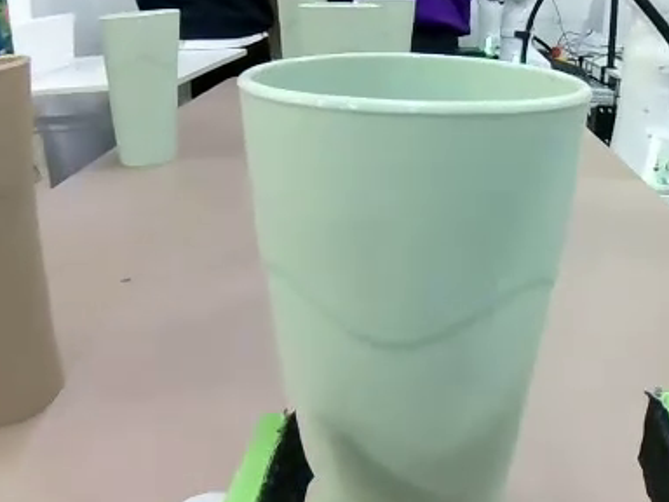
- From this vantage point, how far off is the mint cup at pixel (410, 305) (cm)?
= 14.0
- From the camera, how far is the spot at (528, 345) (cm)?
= 16.2
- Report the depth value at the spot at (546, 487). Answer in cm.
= 23.3
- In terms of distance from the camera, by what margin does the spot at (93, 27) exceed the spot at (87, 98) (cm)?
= 82.9
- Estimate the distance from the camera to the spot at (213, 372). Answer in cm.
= 31.6
